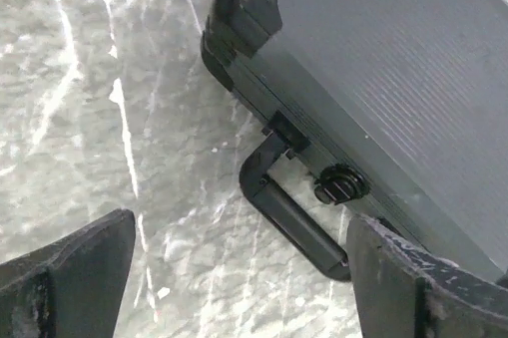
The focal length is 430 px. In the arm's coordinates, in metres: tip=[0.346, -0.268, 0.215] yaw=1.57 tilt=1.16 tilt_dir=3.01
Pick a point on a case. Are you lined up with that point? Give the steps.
Case: pixel (405, 89)
Going straight down, the gripper lands at: (170, 251)
Error right in the picture ≈ 0.151 m
Error up in the picture ≈ 0.115 m
Picture right, in the arm's axes = (cos(yaw), sin(yaw)) = (cos(1.57), sin(1.57)) = (0.001, 1.000)
Picture up, in the arm's axes = (-sin(yaw), cos(yaw)) = (-1.000, 0.001)
Move = error right × picture right + error up × picture up = 0.151 × (0.001, 1.000) + 0.115 × (-1.000, 0.001) = (-0.115, 0.151) m
New position = tip + move = (0.346, -0.268) + (-0.115, 0.151) = (0.231, -0.117) m
Distance to move = √((-0.115)² + 0.151²) = 0.190 m
Lined up (within 0.02 m)? 0.190 ≥ 0.02, so no
